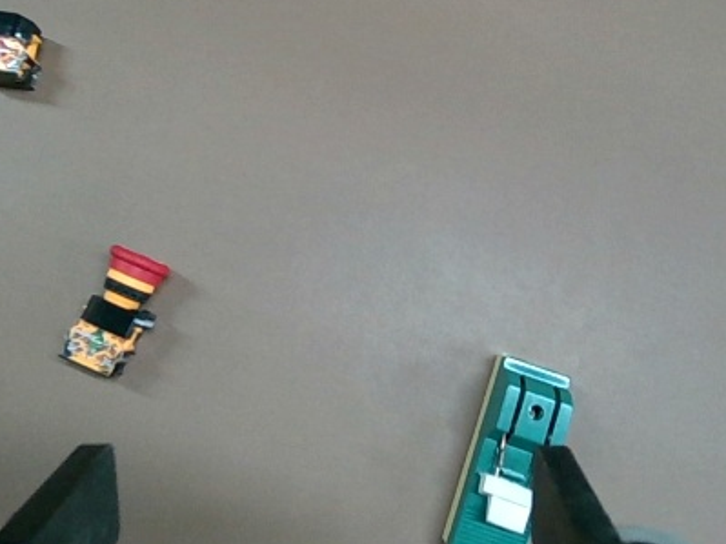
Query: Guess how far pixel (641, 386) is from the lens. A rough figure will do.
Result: About 46 centimetres
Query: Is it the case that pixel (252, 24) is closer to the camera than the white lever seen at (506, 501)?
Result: No
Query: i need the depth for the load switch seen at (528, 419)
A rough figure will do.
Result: About 41 centimetres
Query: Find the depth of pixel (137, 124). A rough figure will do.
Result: About 47 centimetres
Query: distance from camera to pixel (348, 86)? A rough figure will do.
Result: About 48 centimetres
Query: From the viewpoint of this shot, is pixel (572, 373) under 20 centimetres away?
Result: No
